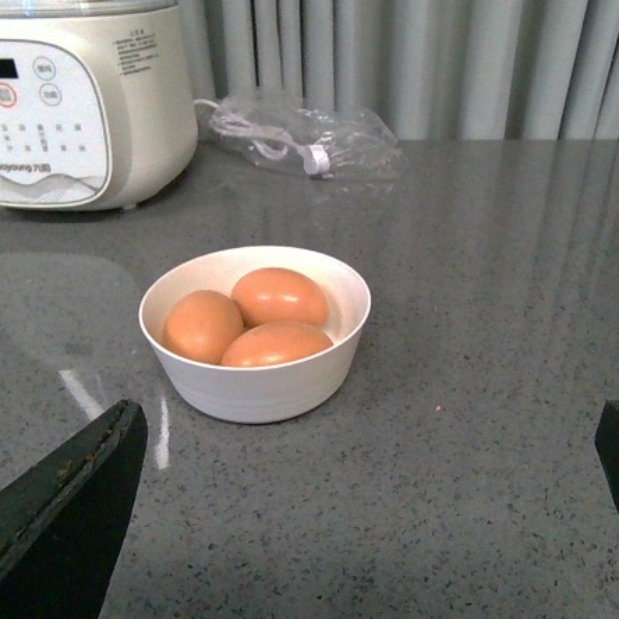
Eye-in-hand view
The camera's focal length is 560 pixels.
- required lateral move for the white bowl at (264, 395): left
- the white bowl at (264, 395) z-depth (metres): 0.249
